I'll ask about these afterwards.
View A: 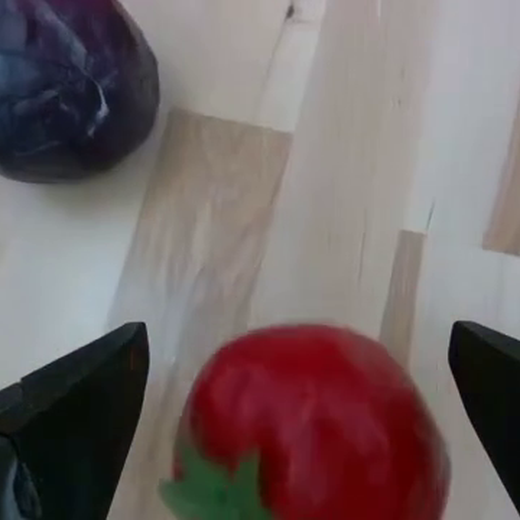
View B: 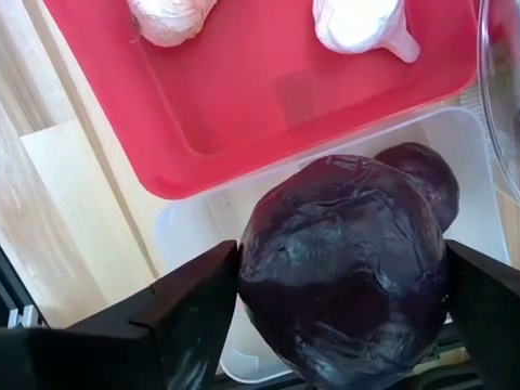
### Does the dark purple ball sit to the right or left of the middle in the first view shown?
left

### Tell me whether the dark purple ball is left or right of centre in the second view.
right

